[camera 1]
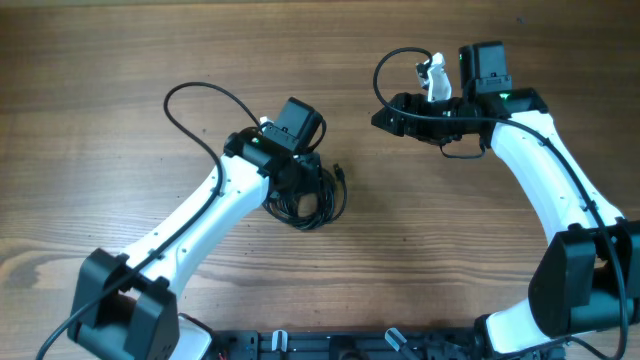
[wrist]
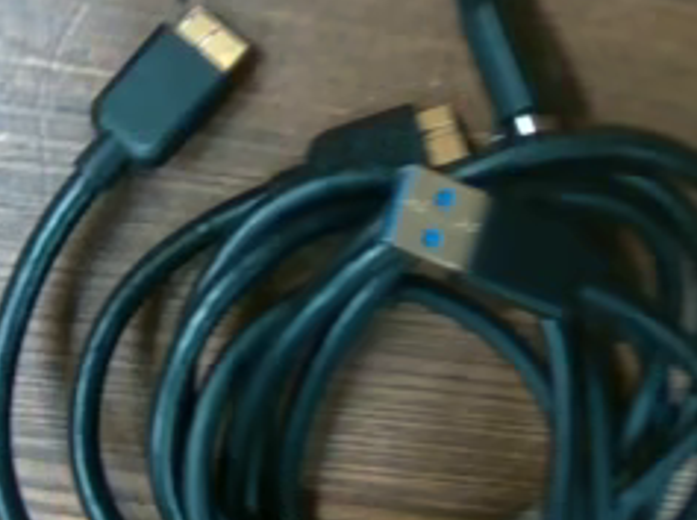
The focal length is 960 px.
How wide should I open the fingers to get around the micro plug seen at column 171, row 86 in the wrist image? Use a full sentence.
Width-wise, the micro plug seen at column 171, row 86 in the wrist image comes in at 1.5 cm.
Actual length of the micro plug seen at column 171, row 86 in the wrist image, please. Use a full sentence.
The longest measurement of the micro plug seen at column 171, row 86 in the wrist image is around 2.7 cm.
